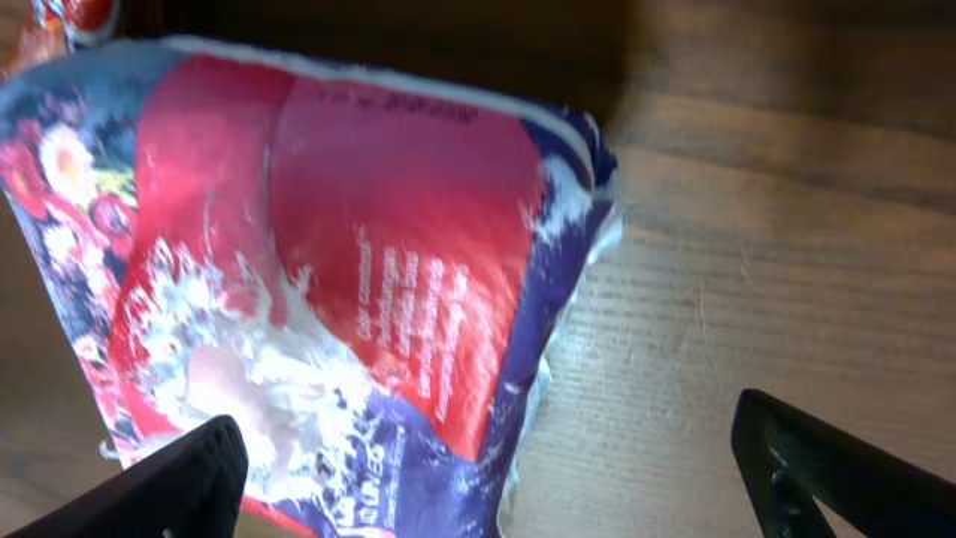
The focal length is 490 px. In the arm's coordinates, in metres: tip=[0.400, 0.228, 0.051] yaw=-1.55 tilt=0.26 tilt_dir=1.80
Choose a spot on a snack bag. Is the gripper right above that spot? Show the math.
Snack bag: at (317, 226)
Going straight down, the gripper lands at: (477, 432)
Offset right in the image ≈ -0.028 m
Offset up in the image ≈ 0.043 m
Image right, in the arm's axes = (cos(yaw), sin(yaw)) = (cos(-1.55), sin(-1.55)) = (0.021, -1.000)
Image up, in the arm's axes = (-sin(yaw), cos(yaw)) = (1.000, 0.021)
Move = offset right × image right + offset up × image up = -0.028 × (0.021, -1.000) + 0.043 × (1.000, 0.021) = (0.042, 0.029) m
New position = tip + move = (0.400, 0.228) + (0.042, 0.029) = (0.442, 0.257) m
Distance to move = √(0.042² + 0.029²) = 0.051 m
Lined up (within 0.02 m)? 0.051 ≥ 0.02, so no
